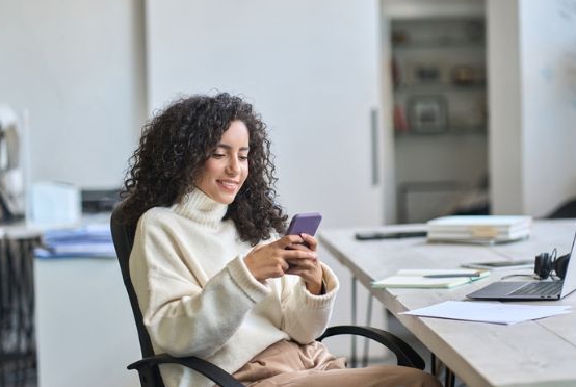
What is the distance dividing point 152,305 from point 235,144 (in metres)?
0.38

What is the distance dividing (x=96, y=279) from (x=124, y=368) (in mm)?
298

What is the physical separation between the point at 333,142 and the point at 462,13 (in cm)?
317

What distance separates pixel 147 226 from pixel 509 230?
1.39 meters

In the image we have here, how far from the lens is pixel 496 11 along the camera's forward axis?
15.9 feet

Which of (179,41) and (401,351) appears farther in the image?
(179,41)

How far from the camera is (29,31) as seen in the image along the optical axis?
4655mm

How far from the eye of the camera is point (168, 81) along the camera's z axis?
442 cm

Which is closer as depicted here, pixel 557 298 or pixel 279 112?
pixel 557 298

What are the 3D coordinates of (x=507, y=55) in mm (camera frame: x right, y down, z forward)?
(1086, -681, 4726)

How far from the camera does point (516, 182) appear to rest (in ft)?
15.3

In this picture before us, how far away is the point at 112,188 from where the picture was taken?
451cm

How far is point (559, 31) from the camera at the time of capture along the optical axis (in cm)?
450

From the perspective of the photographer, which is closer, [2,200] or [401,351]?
[401,351]

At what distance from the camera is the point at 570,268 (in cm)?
180

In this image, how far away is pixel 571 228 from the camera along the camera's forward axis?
325 cm

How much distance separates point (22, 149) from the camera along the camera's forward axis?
419cm

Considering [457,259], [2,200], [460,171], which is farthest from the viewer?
[460,171]

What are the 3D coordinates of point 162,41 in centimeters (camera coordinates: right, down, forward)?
(-58, -70, 442)

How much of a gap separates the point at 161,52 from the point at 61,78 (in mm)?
589

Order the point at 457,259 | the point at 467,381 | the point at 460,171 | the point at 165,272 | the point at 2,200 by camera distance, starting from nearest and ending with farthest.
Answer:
the point at 467,381
the point at 165,272
the point at 457,259
the point at 2,200
the point at 460,171

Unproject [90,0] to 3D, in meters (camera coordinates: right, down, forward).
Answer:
(-0.96, -0.94, 4.68)

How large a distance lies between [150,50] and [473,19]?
3.85 metres
